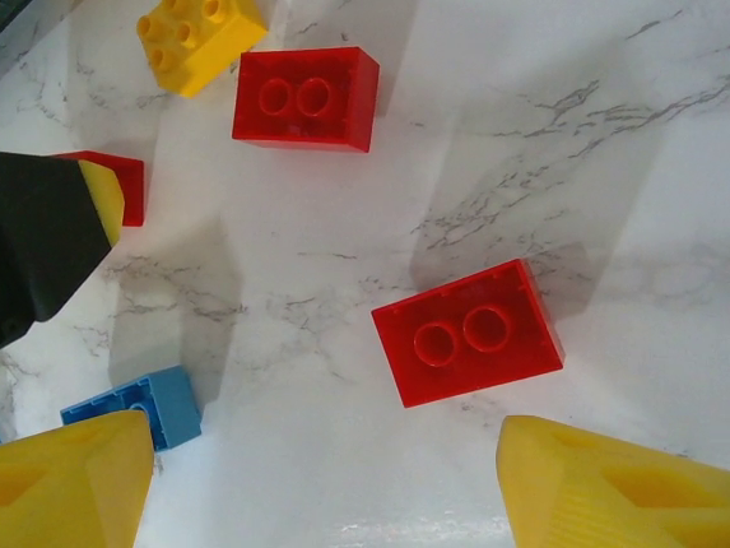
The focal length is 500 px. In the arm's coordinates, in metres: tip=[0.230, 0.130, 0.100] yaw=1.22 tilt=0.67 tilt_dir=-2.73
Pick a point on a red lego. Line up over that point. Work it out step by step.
Red lego: at (469, 331)
Spot straight below the gripper: (432, 373)
Error right in the picture ≈ 0.011 m
Error up in the picture ≈ 0.014 m
Picture right, in the arm's axes = (cos(yaw), sin(yaw)) = (cos(1.22), sin(1.22)) = (0.344, 0.939)
Picture up, in the arm's axes = (-sin(yaw), cos(yaw)) = (-0.939, 0.344)
Move = error right × picture right + error up × picture up = 0.011 × (0.344, 0.939) + 0.014 × (-0.939, 0.344) = (-0.009, 0.015) m
Goal = tip + move = (0.230, 0.130) + (-0.009, 0.015) = (0.221, 0.145) m
Length of the move = √((-0.009)² + 0.015²) = 0.017 m
Lined up before the move (within 0.02 m)? 0.017 < 0.02, so yes
